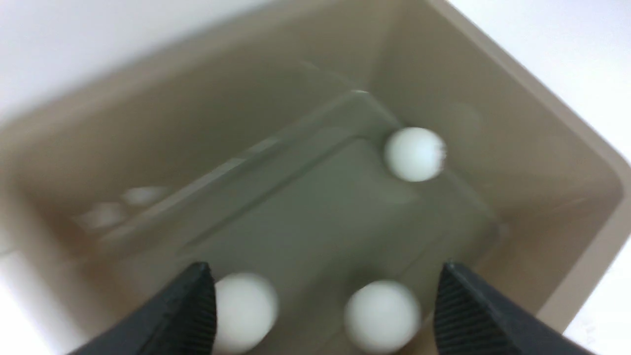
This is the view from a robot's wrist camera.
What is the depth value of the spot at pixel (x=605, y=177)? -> Approx. 29.3 cm.
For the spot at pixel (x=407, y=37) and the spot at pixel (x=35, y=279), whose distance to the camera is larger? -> The spot at pixel (x=407, y=37).
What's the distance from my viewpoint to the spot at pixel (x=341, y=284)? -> Approx. 31.0 cm.
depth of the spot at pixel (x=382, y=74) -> Approx. 38.1 cm.
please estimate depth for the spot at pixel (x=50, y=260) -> Approx. 20.5 cm.
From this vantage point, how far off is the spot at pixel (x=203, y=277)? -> Approx. 10.6 cm.
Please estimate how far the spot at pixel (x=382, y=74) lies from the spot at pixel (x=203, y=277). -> Approx. 31.0 cm.
